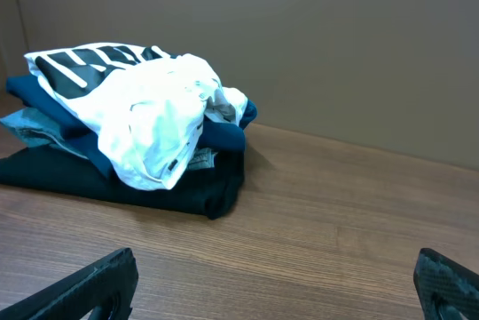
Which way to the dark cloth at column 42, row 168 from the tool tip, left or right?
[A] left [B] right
A
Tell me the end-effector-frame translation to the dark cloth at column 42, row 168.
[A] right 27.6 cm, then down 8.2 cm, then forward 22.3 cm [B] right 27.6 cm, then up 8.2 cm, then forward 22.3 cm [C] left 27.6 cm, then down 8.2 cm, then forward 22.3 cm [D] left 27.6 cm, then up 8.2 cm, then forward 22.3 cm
C
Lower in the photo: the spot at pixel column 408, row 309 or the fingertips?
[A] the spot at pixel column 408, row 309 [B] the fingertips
A
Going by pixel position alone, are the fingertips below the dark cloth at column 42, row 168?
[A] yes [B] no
A
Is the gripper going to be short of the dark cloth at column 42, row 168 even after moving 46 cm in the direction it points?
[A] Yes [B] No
B
